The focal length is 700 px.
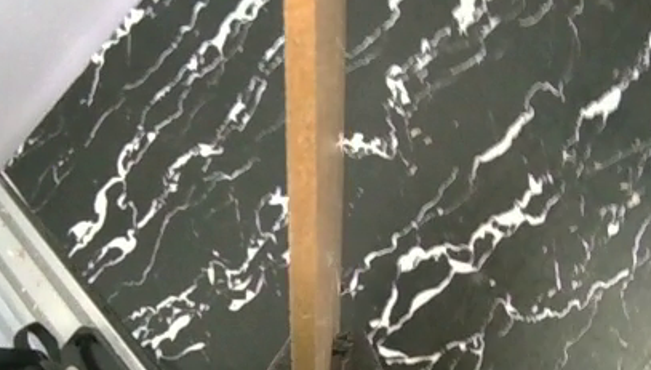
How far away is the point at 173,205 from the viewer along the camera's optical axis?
0.557 meters

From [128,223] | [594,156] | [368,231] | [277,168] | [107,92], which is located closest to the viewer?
[594,156]

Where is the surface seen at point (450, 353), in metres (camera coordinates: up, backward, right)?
(-0.108, -0.435, 0.081)

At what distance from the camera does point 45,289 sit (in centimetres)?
58.0

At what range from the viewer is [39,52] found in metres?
0.621

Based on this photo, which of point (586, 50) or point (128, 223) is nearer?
point (586, 50)

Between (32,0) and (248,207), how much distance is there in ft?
0.822

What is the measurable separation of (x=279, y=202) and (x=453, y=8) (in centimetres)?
19.0

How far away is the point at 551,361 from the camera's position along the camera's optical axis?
41.0cm

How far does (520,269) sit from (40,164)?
0.427 metres

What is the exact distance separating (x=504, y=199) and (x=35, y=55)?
41.9cm

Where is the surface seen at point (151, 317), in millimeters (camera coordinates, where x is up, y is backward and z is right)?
(-102, -532, -133)

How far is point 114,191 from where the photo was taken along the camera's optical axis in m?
0.585

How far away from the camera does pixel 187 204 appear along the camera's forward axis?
0.552 metres

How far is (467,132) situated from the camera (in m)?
0.481

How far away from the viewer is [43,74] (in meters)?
0.638

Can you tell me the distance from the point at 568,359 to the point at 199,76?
0.365 meters

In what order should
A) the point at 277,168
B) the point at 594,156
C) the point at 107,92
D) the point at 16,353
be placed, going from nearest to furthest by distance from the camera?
the point at 16,353 < the point at 594,156 < the point at 277,168 < the point at 107,92

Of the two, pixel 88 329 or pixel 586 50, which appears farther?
pixel 88 329

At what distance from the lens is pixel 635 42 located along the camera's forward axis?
45.6 cm

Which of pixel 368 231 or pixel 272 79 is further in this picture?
pixel 272 79

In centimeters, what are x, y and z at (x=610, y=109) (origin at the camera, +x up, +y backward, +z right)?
(4.9, -44.8, 18.5)

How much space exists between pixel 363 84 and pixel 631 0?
0.191 m
